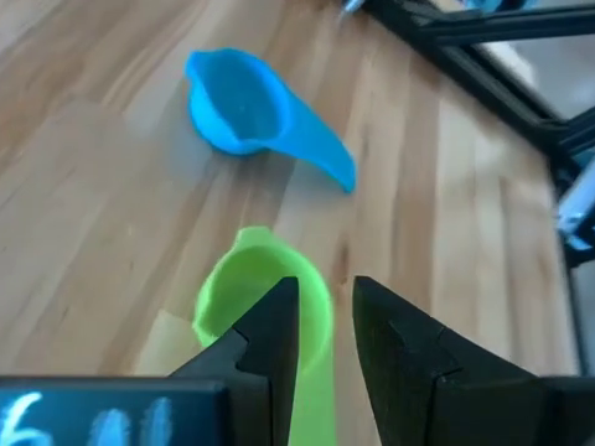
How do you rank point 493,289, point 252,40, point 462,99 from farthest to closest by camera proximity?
point 462,99 > point 493,289 > point 252,40

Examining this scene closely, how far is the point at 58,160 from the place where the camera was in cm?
19.2

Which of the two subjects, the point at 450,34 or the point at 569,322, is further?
the point at 450,34

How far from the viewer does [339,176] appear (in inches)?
10.83

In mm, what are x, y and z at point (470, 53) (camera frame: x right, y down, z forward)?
(192, -188, 446)

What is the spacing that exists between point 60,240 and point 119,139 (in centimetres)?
6.3

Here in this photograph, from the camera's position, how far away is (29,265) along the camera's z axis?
16.9 centimetres

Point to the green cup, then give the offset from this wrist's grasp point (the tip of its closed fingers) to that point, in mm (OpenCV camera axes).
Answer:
[252, 288], offset (-33, 14, 98)

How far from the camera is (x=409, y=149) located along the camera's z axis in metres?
0.350

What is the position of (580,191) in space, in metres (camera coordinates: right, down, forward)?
(0.316, -0.035, 0.447)

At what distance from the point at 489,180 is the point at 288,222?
0.252 meters

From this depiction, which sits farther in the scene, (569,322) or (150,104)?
(569,322)

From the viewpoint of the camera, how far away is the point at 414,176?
1.110ft

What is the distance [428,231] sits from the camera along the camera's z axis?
1.055 feet

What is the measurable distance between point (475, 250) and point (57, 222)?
31.0cm

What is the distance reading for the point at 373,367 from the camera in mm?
87

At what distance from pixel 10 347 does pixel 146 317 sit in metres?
0.053

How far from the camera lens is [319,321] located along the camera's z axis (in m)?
0.195
